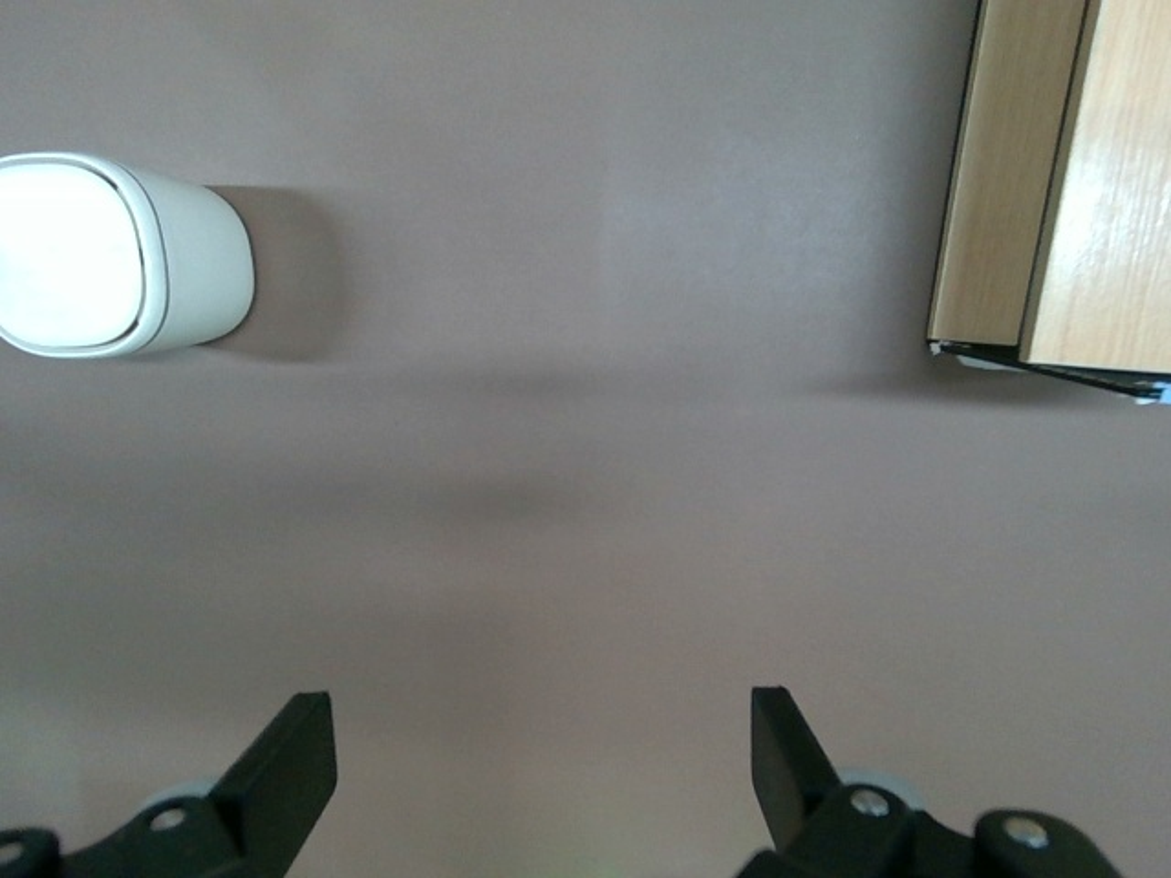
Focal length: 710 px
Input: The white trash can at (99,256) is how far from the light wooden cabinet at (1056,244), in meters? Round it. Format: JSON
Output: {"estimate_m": 0.56}
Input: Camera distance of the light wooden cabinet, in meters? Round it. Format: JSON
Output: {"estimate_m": 0.37}
